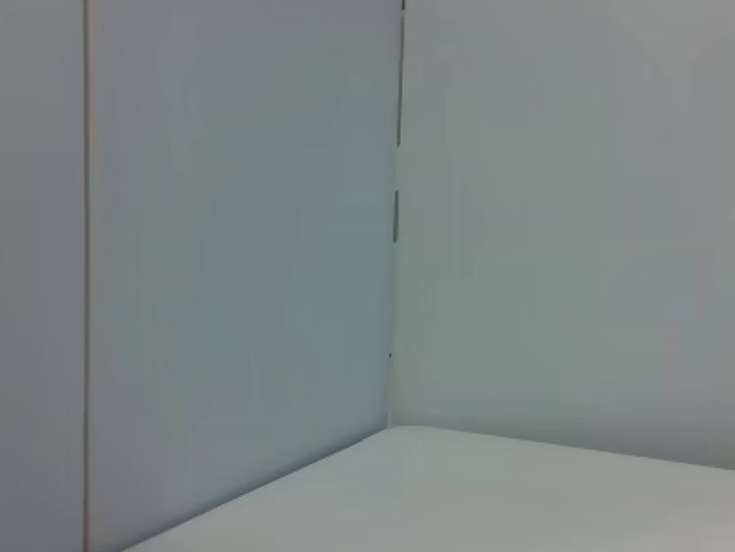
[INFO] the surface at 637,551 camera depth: 26.5 in
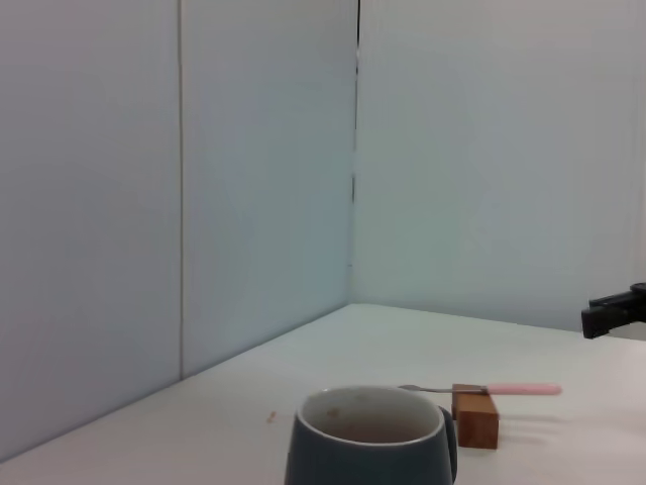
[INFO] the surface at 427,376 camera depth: 25.6 in
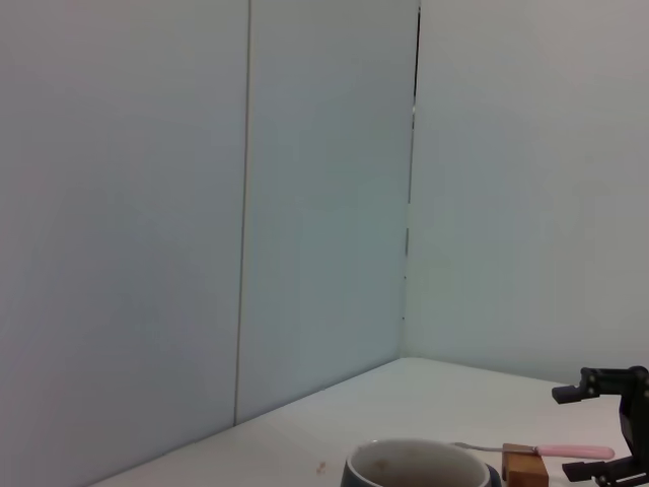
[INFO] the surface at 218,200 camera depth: 23.6 in
